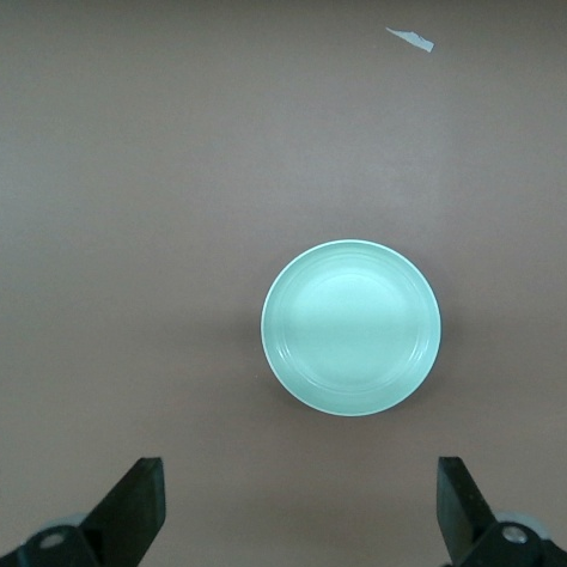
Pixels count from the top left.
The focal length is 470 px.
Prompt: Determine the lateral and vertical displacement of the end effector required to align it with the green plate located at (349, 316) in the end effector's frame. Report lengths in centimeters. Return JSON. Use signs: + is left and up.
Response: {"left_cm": -3.1, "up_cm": 0.3}

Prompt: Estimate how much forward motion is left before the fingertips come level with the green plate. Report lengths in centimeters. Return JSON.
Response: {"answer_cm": 36.6}

